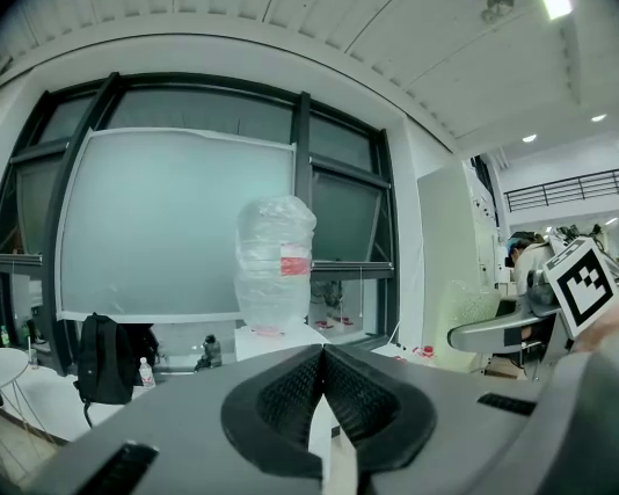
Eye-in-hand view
<question>How far off is the spot at pixel (442, 155) from whoever took this picture, in m?</question>
<answer>about 1.80 m</answer>
<question>Tell me the distance from the viewpoint to the spot at pixel (337, 388). Report lengths in m.</question>
<answer>about 0.08 m</answer>
<question>How far is the spot at pixel (368, 259) located from the spot at pixel (278, 220), in m?</question>
<answer>about 1.32 m</answer>
